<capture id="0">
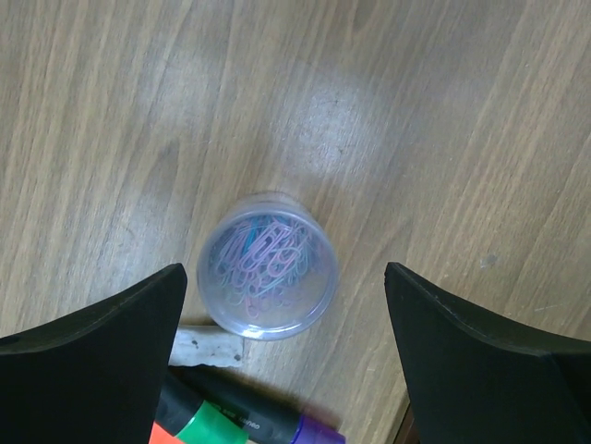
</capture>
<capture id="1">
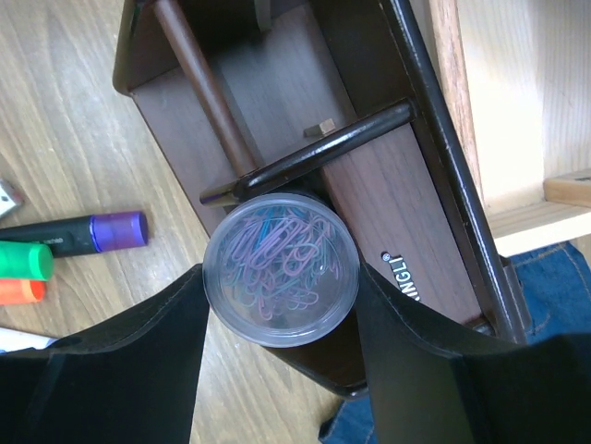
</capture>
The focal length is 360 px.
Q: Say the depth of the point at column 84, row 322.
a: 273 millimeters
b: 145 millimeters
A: a
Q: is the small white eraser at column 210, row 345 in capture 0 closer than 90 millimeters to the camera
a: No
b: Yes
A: a
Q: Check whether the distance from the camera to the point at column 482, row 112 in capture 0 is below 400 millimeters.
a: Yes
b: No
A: a
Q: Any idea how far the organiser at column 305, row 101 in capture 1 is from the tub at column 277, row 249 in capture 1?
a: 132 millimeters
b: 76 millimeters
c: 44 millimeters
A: b
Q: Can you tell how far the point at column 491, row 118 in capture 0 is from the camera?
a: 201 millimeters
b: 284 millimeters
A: a
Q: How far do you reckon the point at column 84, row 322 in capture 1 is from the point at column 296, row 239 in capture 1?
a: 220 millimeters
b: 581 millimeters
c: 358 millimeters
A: a
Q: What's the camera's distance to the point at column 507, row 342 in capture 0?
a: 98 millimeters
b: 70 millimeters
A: b
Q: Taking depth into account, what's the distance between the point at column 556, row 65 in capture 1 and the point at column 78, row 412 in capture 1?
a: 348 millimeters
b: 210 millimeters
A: a
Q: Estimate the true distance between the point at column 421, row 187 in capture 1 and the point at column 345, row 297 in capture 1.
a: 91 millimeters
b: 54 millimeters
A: b
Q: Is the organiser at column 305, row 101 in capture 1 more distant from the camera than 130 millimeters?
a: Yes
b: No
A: a
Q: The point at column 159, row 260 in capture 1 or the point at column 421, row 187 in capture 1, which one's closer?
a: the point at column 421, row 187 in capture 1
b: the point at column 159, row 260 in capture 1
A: a
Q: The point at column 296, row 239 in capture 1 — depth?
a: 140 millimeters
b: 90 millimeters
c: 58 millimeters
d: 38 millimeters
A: a
